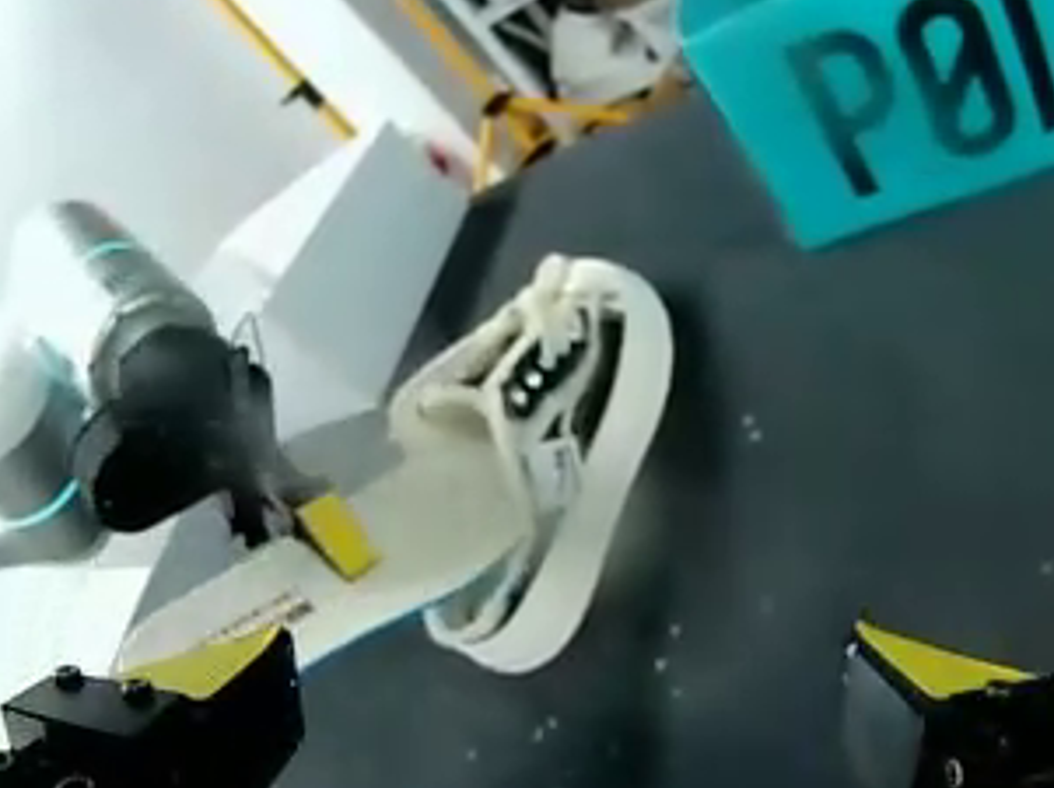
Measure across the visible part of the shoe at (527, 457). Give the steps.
Real span ≈ 13.7 cm
Endpoints: (395, 407), (627, 495)
Span in pixels = sqrt((627 - 395)^2 + (495 - 407)^2) = 248 px
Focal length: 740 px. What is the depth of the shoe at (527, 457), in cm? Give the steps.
Distance = focal length * real span / span in pixels = 740 * 13.7 / 248 = 40.9 cm
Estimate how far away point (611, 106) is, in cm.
252.1
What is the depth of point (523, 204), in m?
0.727
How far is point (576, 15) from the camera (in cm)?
247.1
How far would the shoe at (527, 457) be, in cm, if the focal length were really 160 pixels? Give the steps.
Distance = focal length * real span / span in pixels = 160 * 13.7 / 248 = 8.8 cm
